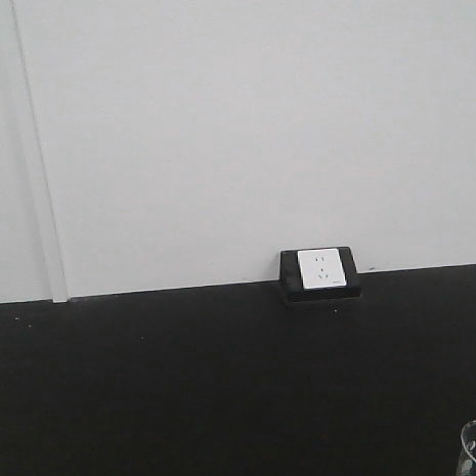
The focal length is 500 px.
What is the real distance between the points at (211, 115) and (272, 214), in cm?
22.8
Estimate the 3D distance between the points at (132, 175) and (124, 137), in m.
0.07
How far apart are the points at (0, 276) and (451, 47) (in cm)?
94.4
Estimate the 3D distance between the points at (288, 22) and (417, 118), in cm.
30.6
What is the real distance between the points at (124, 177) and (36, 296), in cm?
30.7
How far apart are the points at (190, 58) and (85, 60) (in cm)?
17.3
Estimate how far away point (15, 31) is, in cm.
78.2
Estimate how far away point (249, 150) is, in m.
0.94
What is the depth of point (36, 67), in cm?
81.8
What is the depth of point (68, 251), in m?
0.96
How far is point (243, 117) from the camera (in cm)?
90.2
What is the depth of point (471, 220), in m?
1.08
